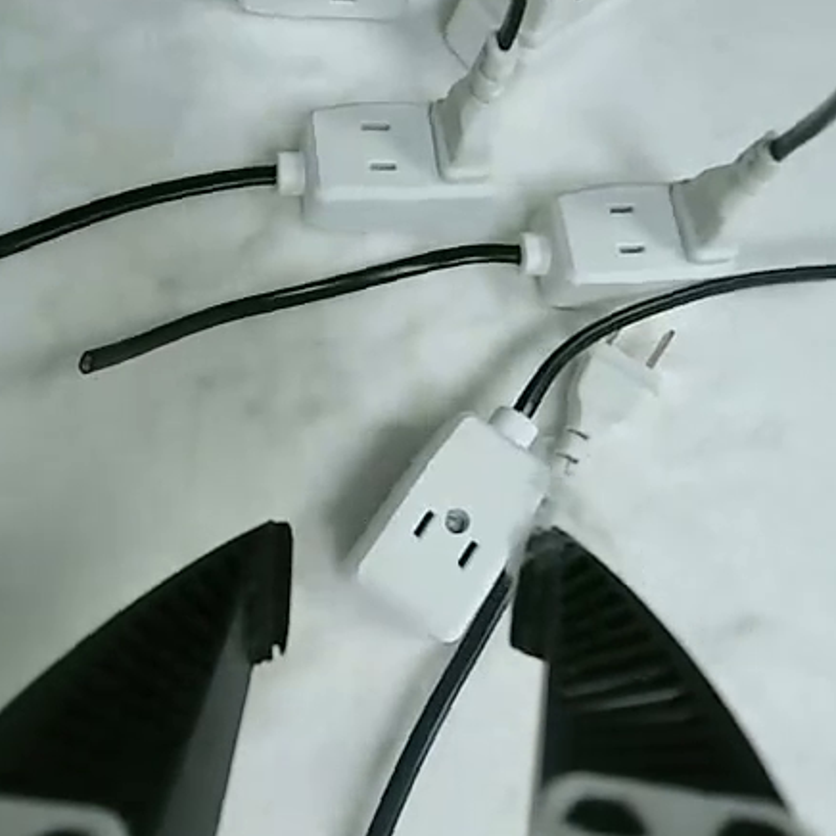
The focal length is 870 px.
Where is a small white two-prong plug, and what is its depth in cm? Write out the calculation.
Location: (614, 378)
Opposite edges: (577, 366), (627, 417)
Span in the image = sqrt((627 - 577)^2 + (417 - 366)^2) = 71 px
Actual span: about 2.0 cm
Depth = focal length * actual span / span in the image = 870 * 2.0 / 71 = 24.5 cm
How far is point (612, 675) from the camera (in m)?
0.10
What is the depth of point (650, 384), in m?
0.24
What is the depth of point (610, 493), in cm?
23.0
